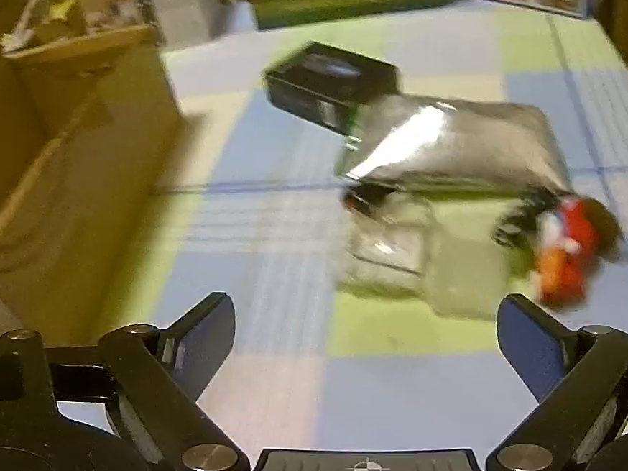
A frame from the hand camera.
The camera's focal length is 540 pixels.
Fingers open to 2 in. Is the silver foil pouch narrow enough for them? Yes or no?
no
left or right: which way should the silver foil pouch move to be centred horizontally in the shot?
left
